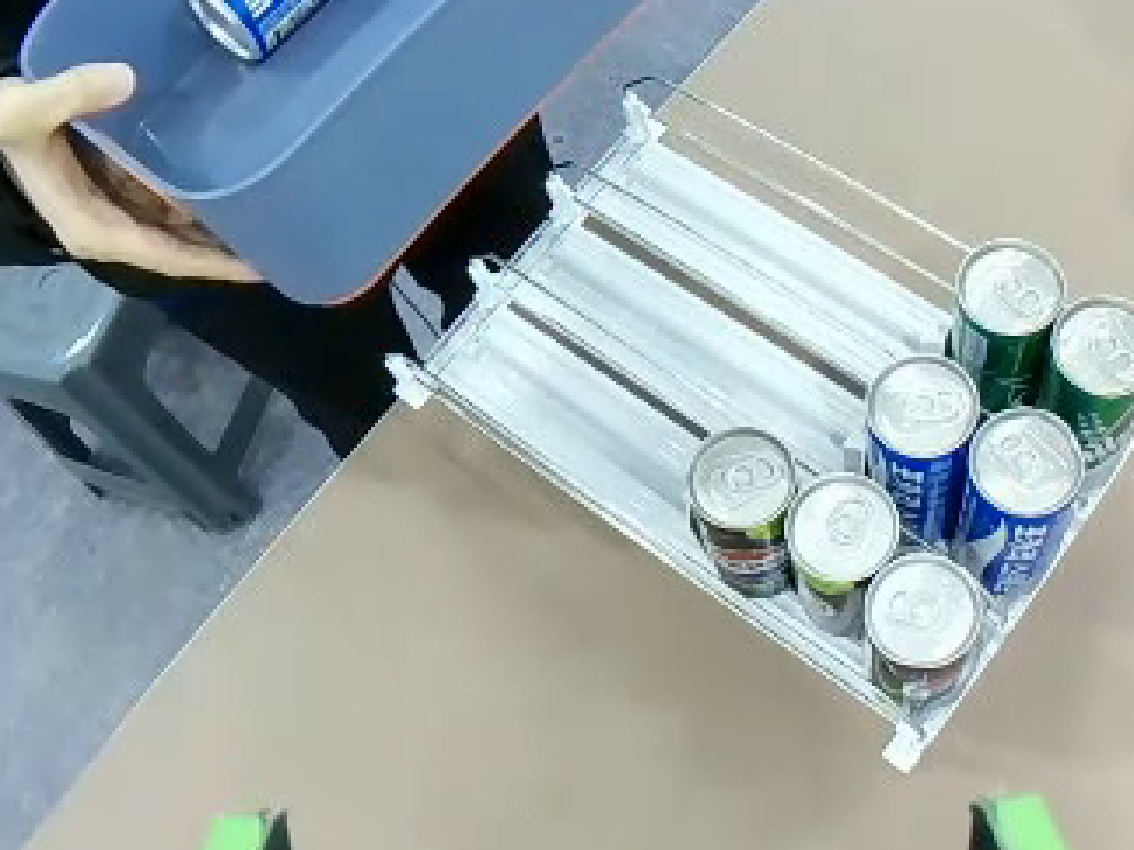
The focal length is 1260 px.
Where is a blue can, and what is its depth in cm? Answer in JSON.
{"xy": [922, 411], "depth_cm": 55.4}
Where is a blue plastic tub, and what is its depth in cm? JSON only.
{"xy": [316, 155], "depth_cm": 47.2}
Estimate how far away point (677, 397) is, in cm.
72.8
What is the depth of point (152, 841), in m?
0.683
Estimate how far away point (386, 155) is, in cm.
50.5
